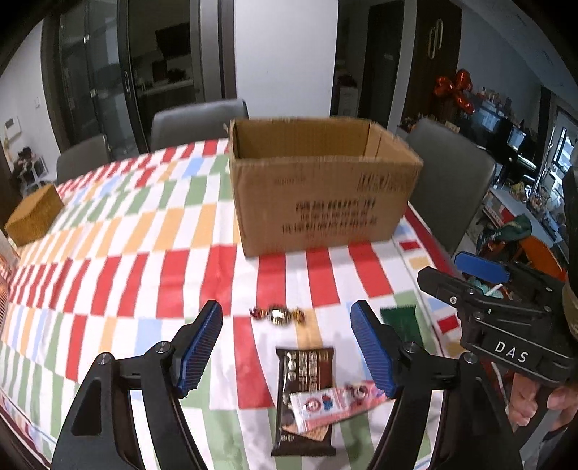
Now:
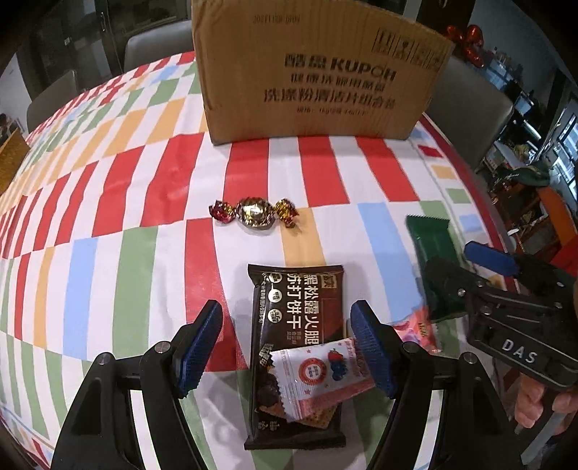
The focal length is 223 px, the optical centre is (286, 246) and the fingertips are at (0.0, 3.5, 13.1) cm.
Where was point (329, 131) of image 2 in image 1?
[328, 244]
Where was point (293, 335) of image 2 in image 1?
[302, 386]
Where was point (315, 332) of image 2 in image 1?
[315, 385]
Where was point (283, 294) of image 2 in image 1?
[297, 364]
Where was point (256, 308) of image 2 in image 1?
[280, 372]
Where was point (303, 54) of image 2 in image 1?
[308, 201]
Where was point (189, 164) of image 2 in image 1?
[229, 273]
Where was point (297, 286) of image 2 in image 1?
[305, 359]
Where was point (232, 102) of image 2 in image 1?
[260, 233]
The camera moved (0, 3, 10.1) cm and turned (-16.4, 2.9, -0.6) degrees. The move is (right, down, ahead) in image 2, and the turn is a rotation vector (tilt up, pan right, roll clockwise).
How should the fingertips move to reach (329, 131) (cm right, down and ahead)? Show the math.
Same point in image 1: (328, 244)
Lens distortion: too large to triangulate
Estimated depth ≈ 20.9 cm
Right of the camera ≈ 4.5 cm
Down from the camera ≈ -12.0 cm
Offset = (right, down, depth) - fingertips = (4.5, -12.0, 20.9) - (0.0, 3.5, 13.1) = (4.5, -15.5, 7.8) cm
Between the fingers? no
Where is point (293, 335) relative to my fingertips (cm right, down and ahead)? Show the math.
Same point in image 1: (302, 386)
Lens distortion: too large to triangulate
Estimated depth ≈ 11.8 cm
Right of the camera ≈ 0.4 cm
Down from the camera ≈ 5.0 cm
Offset = (right, down, depth) - fingertips = (0.4, 5.0, 11.8) - (0.0, 3.5, 13.1) = (0.4, 1.5, -1.3) cm
Between the fingers? maybe
